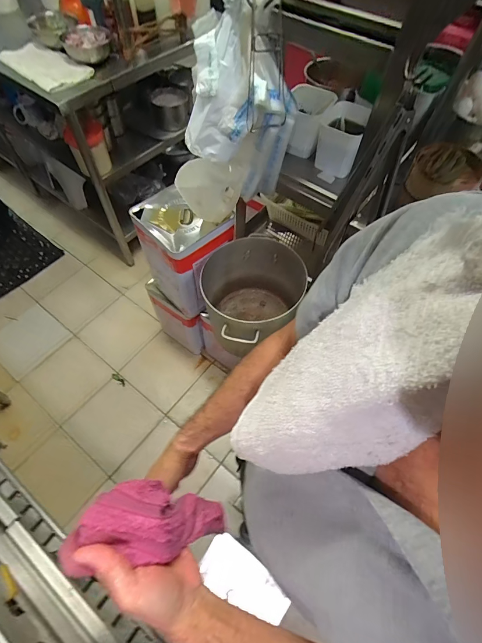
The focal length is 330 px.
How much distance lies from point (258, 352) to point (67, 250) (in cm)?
171.9

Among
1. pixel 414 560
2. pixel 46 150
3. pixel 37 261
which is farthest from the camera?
pixel 37 261

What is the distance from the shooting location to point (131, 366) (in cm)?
146.2

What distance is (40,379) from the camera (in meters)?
1.472

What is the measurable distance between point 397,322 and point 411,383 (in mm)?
34

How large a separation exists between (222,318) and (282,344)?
52.2 centimetres

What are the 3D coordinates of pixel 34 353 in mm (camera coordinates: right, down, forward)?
(-991, 155, 1559)

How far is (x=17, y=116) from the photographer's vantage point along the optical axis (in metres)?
1.444

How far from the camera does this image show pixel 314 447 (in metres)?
0.202

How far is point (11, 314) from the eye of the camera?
1.559 m

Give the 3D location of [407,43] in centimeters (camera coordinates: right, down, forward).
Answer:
(25.6, -42.6, 50.0)

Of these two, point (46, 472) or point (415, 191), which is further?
point (46, 472)

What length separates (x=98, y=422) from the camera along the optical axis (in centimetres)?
135.1

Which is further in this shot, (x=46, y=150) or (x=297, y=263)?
(x=46, y=150)

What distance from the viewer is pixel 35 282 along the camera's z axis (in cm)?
162.6

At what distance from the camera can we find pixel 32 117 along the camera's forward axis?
140.3 cm

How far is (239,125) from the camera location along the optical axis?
0.680 meters

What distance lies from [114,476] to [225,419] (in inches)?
40.06

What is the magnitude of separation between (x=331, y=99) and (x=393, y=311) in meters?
0.909

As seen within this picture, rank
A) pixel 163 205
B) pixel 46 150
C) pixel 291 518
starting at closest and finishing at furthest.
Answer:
1. pixel 291 518
2. pixel 163 205
3. pixel 46 150

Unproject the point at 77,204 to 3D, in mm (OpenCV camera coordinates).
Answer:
(-865, -618, 1724)

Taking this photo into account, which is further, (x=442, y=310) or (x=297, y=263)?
(x=297, y=263)

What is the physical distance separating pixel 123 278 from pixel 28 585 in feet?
4.460
